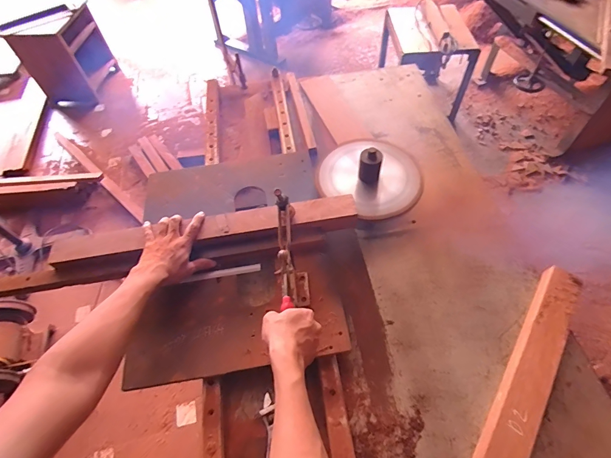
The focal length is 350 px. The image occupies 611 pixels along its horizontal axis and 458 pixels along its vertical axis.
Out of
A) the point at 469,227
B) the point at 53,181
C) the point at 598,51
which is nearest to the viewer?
the point at 469,227

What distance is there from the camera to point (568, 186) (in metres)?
1.83

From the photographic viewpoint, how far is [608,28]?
1.19m

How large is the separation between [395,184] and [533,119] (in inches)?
73.06

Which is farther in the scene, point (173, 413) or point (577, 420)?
point (173, 413)

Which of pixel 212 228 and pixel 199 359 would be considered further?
pixel 212 228

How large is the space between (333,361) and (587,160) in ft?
6.55

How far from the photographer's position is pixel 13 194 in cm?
169.6

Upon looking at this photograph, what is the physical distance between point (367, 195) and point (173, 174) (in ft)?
1.55

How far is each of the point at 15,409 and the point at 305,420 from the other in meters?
0.28

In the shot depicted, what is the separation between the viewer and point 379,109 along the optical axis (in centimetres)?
103.4

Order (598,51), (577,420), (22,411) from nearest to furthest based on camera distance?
(22,411) → (577,420) → (598,51)

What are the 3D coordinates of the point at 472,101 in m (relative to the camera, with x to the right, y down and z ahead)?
(1.064, -0.809, 2.218)

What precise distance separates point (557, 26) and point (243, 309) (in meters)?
1.55

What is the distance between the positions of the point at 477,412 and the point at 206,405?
458mm

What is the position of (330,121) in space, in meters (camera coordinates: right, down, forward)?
(0.073, -0.312, 1.014)

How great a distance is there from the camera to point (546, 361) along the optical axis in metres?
0.58

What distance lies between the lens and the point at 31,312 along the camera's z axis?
4.456 feet

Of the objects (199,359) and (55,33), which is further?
(55,33)

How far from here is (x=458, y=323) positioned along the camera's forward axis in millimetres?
677

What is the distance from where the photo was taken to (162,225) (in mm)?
688

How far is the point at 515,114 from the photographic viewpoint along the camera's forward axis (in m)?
2.15

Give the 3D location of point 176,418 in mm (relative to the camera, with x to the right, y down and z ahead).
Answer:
(-481, 705, 1300)
